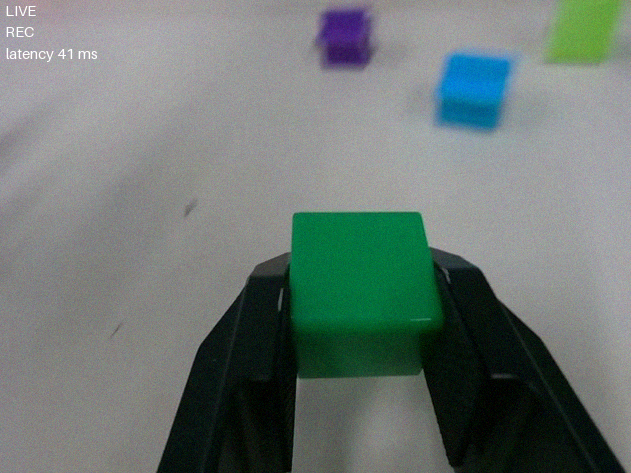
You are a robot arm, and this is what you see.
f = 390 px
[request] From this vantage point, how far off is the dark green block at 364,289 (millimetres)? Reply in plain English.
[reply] Seen from the camera, the dark green block at 364,289 lies at a depth of 74 mm.
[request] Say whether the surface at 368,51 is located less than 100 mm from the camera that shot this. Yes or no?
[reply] No.
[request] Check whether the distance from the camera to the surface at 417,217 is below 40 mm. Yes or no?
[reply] No.
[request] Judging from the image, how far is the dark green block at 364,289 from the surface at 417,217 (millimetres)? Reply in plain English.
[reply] As the crow flies, the dark green block at 364,289 to the surface at 417,217 is 23 mm.
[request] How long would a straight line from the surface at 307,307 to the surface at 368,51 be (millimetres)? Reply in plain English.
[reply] distance from the surface at 307,307 to the surface at 368,51 is roughly 244 mm
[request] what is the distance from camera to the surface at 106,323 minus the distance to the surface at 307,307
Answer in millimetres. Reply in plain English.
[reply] The depth gap between the surface at 307,307 and the farther surface at 106,323 is 81 mm.
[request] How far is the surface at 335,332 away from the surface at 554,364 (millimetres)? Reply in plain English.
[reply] The direct distance between the surface at 335,332 and the surface at 554,364 works out to 36 mm.
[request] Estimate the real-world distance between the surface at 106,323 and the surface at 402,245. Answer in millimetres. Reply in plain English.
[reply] The direct distance between the surface at 106,323 and the surface at 402,245 works out to 129 mm.
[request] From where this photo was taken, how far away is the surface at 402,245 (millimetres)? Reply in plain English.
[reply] Measured from the camera, the surface at 402,245 is 80 mm away.
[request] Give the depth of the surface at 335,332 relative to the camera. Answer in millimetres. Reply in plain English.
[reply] The range from the camera to the surface at 335,332 is 71 mm.
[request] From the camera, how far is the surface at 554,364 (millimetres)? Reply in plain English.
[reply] The distance between the camera and the surface at 554,364 comes out to 62 mm.
